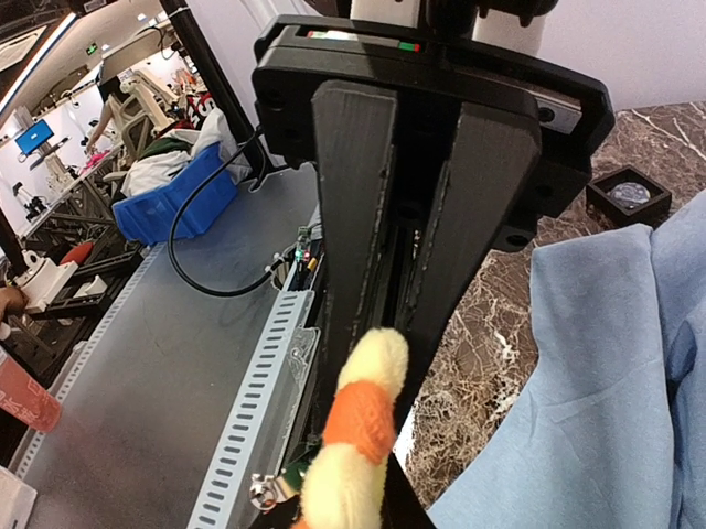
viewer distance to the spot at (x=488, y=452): 8in
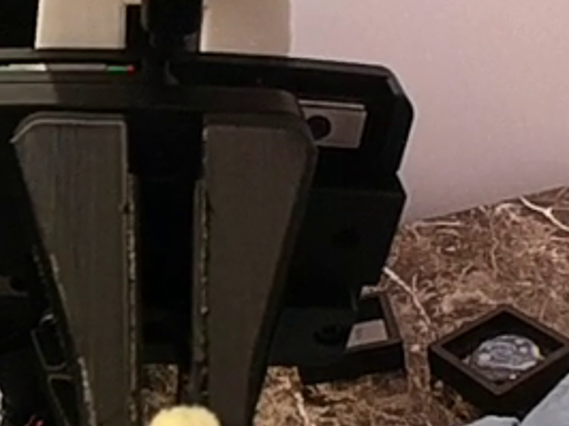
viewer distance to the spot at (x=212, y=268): 4in
